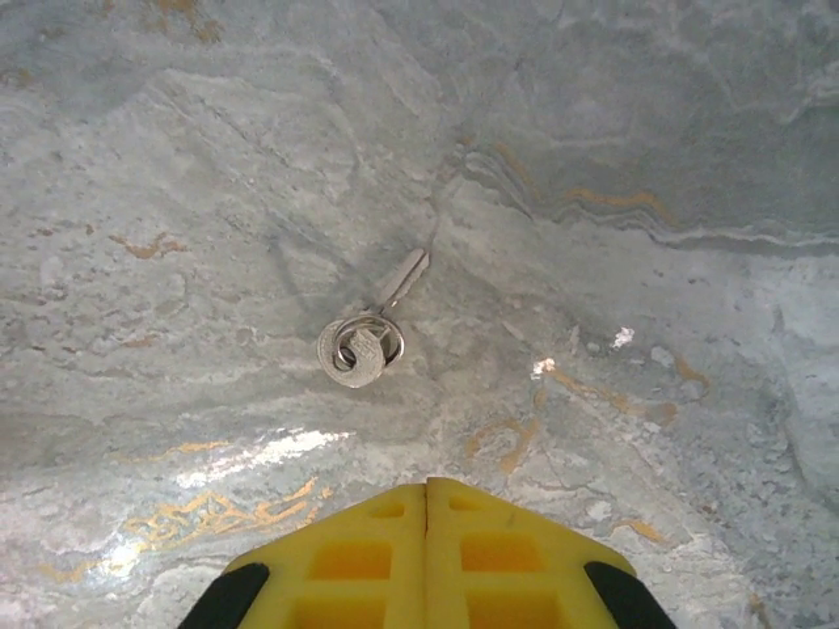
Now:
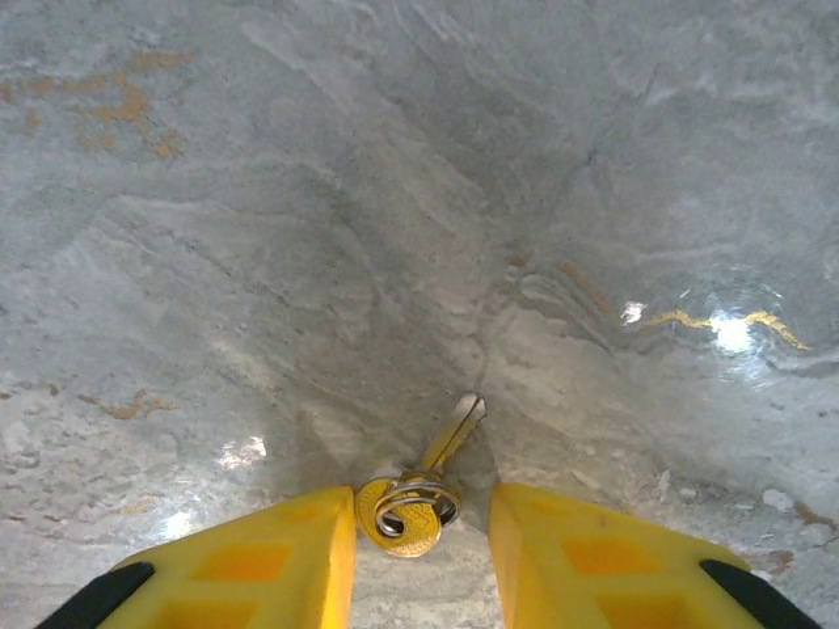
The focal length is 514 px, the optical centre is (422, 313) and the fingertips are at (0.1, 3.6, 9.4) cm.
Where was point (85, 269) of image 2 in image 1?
[131, 126]
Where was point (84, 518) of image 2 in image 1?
[97, 350]
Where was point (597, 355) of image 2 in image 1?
[522, 221]
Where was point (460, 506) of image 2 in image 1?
[410, 349]
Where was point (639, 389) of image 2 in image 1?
[554, 252]
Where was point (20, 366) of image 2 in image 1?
[64, 206]
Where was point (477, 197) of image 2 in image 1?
[435, 88]
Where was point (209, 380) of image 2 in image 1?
[218, 227]
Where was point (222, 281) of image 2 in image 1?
[238, 143]
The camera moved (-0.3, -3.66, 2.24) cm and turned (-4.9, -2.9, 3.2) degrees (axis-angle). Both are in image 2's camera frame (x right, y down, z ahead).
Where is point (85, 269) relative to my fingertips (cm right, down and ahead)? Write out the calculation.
In image 1: (131, 126)
Lens distortion: small
With the camera's turn undone = (131, 126) rotated by (4.9, 2.9, -3.2) degrees = (144, 97)
Shift in y = 97 - 269 = -172 px
Pixels from centre = 97 - 313 = -216 px
Depth = (focal length * move down - pixels from centre * move ahead) / shift = (514 * (-3.66) - (-216) * 2.24) / (-172) = (-1881.24 - (-483.84)) / (-172) = -1397.4 / (-172) = 8.1 cm
Right of the camera = (x - centre x) * depth / focal length = (85 - 422) * 8.1 / 514 = -5.3 cm
Down from the camera = (y - centre y) * depth / focal length = (269 - 313) * 8.1 / 514 = -0.7 cm
From the fingertips = (right, down, depth) - fingertips = (-5.3, -0.7, 8.1) - (0.1, 3.6, 9.4) = (-5.4, -4.3, -1.3) cm
Would closing now pinch that exact spot? no
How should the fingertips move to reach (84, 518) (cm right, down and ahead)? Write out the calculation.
In image 1: (97, 350)
Lens distortion: small
With the camera's turn undone = (97, 350) rotated by (4.9, 2.9, -3.2) degrees = (135, 322)
Shift in y = 322 - 518 = -196 px
Pixels from centre = 322 - 313 = 9 px
Depth = (focal length * move down - pixels from centre * move ahead) / shift = (514 * (-3.66) - 9 * 2.24) / (-196) = (-1881.24 - 20.16) / (-196) = -1901.4 / (-196) = 9.7 cm
Right of the camera = (x - centre x) * depth / focal length = (84 - 422) * 9.7 / 514 = -6.4 cm
Down from the camera = (y - centre y) * depth / focal length = (518 - 313) * 9.7 / 514 = 3.9 cm
From the fingertips = (right, down, depth) - fingertips = (-6.4, 3.9, 9.7) - (0.1, 3.6, 9.4) = (-6.5, 0.3, 0.3) cm
Would closing now pinch that exact spot? no
